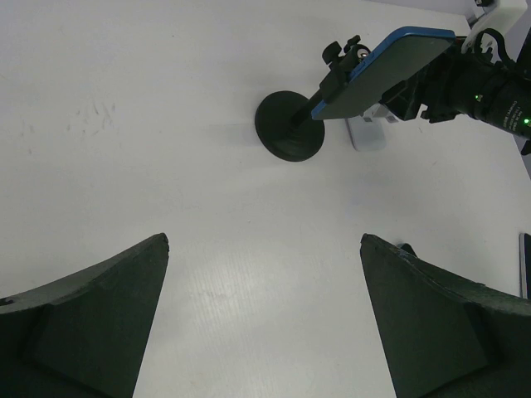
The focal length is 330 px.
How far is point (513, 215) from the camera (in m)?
0.656
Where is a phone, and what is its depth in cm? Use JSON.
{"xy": [410, 47], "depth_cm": 26.5}
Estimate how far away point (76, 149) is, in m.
0.373
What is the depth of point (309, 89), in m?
0.529
